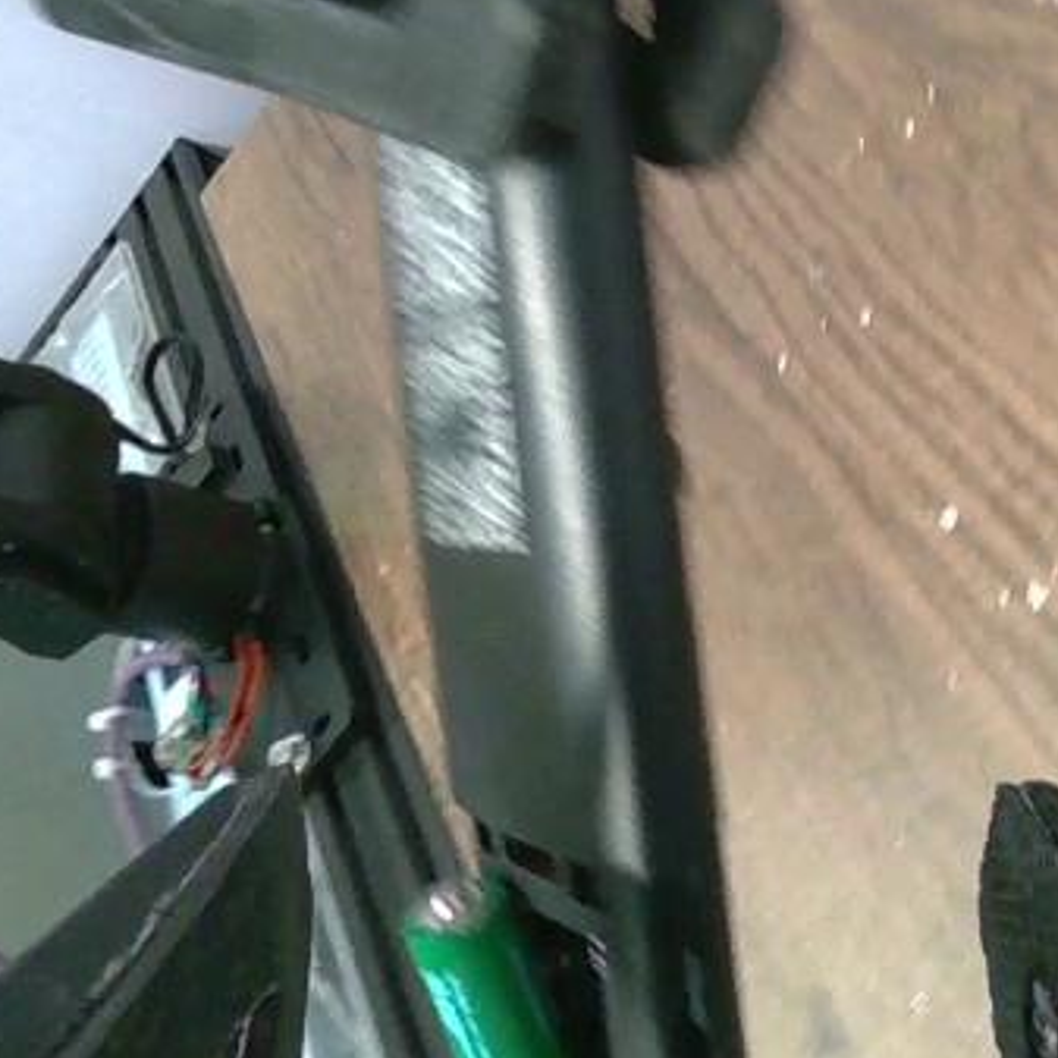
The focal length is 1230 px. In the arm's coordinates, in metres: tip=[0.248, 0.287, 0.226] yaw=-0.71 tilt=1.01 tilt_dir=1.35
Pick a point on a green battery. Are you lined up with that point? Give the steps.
Green battery: pixel (463, 933)
Spot straight below the gripper: (743, 860)
Error right in the image: about -0.028 m
Error up in the image: about -0.006 m
Image right, in the arm's axes = (cos(yaw), sin(yaw)) = (cos(-0.71), sin(-0.71)) = (0.758, -0.652)
Image up, in the arm's axes = (-sin(yaw), cos(yaw)) = (0.652, 0.758)
Move = error right * image right + error up * image up = -0.028 * (0.758, -0.652) + (-0.006) * (0.652, 0.758) = (-0.025, 0.014) m
Target = tip + move = (0.248, 0.287) + (-0.025, 0.014) = (0.223, 0.301) m
Distance to move = sqrt((-0.025)^2 + 0.014^2) = 0.029 m
Lined up (within 0.02 m)? 0.029 >= 0.02, so no
